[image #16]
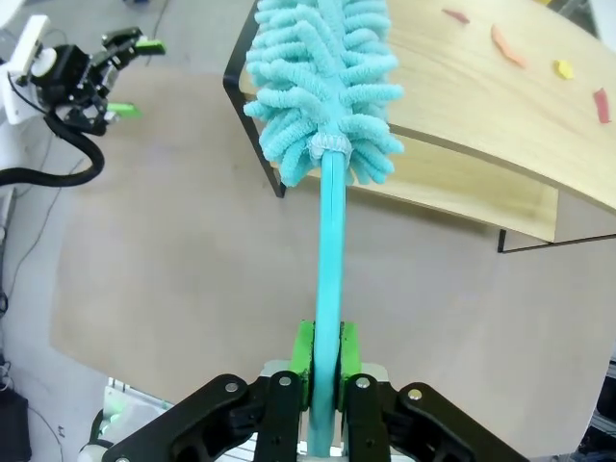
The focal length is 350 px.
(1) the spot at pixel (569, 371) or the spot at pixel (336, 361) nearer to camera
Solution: The spot at pixel (336, 361)
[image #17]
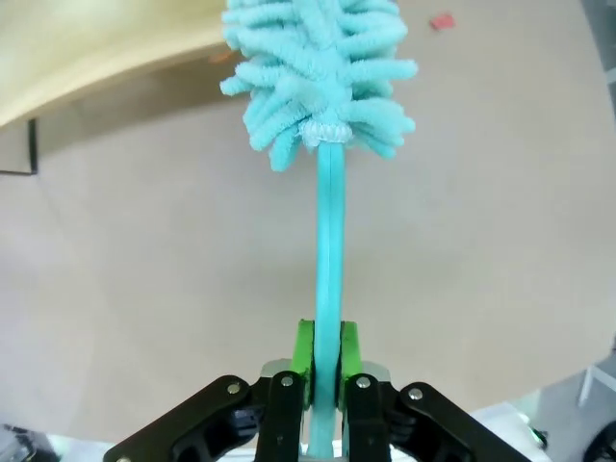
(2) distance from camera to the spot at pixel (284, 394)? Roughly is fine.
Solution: Roughly 10 centimetres
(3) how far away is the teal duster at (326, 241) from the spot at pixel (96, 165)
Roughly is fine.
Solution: Roughly 37 centimetres
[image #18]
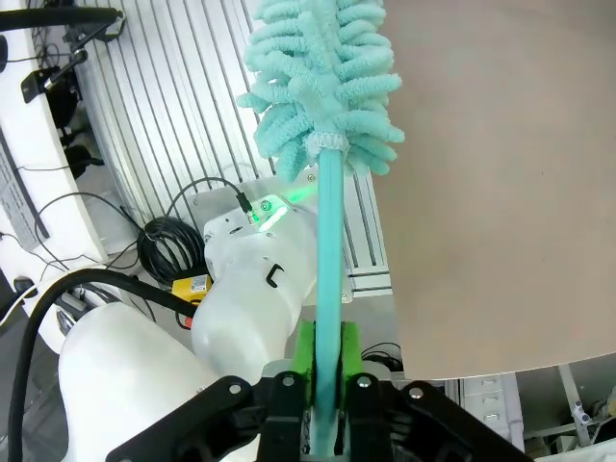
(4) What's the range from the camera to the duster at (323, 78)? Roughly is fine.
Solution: Roughly 13 centimetres
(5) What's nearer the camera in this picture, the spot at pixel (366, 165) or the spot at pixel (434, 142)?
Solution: The spot at pixel (366, 165)
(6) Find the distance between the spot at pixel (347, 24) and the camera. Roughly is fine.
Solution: Roughly 13 centimetres
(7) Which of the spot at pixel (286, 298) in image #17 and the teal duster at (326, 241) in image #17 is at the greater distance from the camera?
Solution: The spot at pixel (286, 298) in image #17
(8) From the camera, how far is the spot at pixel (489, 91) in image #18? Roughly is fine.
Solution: Roughly 26 centimetres
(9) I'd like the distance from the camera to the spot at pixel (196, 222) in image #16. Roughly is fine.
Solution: Roughly 59 centimetres
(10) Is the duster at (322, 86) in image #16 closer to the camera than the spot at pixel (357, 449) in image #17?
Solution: No
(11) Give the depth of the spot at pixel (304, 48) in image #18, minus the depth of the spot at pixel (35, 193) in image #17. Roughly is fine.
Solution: -27 centimetres
